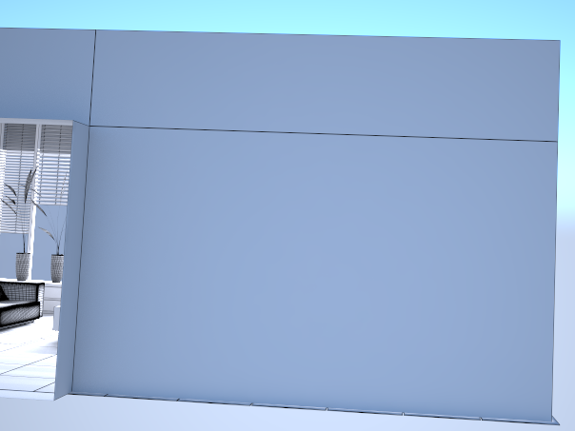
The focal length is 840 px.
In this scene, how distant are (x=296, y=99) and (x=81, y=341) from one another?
269cm

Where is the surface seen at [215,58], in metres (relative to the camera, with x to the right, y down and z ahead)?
(-0.61, -1.32, 7.05)

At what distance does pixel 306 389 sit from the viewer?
6.88m

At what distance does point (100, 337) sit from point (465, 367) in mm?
3008

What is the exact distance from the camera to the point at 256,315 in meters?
6.95

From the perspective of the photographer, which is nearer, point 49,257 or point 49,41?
point 49,41

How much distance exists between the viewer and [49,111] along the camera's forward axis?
23.7ft

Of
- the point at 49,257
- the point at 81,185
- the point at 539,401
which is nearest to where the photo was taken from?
the point at 539,401

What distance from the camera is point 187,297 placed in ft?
23.1

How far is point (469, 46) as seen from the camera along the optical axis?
6.77 m

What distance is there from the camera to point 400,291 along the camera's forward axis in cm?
680

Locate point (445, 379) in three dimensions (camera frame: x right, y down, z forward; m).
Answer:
(1.26, 1.31, 6.74)

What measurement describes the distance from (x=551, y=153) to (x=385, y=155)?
4.40 ft

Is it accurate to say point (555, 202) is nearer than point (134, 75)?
Yes

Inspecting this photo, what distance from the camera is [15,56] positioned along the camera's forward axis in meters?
7.28

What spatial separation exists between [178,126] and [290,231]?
1.30m

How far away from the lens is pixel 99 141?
23.5 feet

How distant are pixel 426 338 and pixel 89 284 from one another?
283 centimetres

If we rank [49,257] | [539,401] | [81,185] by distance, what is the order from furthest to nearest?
[49,257], [81,185], [539,401]

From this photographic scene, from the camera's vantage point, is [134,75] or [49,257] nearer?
[134,75]

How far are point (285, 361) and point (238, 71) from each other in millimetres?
2425

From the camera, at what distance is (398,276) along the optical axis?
22.3ft

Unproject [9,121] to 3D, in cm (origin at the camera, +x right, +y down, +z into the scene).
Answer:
(-233, -79, 712)
